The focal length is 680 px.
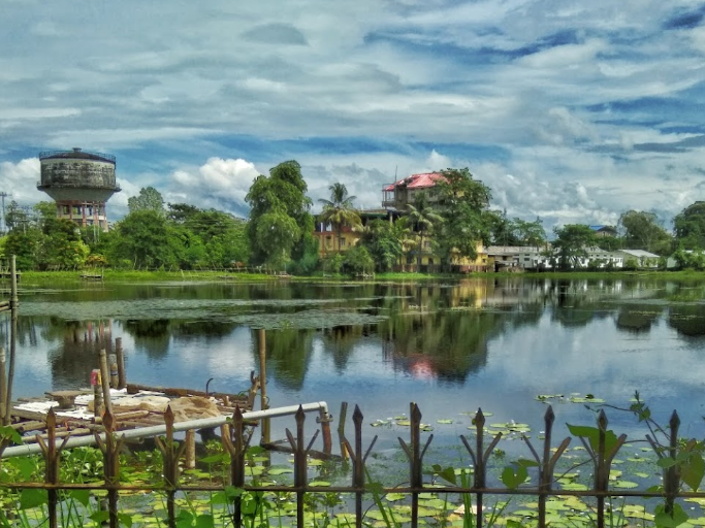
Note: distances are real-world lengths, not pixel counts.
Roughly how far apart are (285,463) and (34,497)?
706 centimetres

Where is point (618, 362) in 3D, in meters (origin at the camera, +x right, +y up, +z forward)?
(7.57, -2.81, 18.83)

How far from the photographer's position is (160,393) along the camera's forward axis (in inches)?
515

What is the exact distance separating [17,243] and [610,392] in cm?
6701

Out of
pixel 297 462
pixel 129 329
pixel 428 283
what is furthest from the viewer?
pixel 428 283

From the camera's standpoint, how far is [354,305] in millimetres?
36841

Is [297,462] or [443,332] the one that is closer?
[297,462]

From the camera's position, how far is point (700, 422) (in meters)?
11.7

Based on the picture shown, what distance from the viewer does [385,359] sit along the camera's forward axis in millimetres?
19306

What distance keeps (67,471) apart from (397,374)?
10473mm

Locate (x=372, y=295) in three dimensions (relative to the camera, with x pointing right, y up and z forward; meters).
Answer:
(1.34, -2.12, 45.47)

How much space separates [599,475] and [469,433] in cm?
878

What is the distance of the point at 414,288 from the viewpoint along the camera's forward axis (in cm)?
5383

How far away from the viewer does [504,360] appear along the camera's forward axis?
63.0 feet

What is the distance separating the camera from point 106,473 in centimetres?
298

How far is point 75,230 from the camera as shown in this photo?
7898 centimetres

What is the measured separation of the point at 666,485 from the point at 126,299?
136 feet

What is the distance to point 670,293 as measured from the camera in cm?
4751

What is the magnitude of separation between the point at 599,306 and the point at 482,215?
4265 cm

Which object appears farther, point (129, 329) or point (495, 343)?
point (129, 329)

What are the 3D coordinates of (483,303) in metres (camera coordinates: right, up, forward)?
(7.53, -2.28, 38.46)

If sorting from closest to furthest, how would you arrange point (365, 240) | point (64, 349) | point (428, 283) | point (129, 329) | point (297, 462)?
1. point (297, 462)
2. point (64, 349)
3. point (129, 329)
4. point (428, 283)
5. point (365, 240)

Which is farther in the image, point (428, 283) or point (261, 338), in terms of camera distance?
point (428, 283)
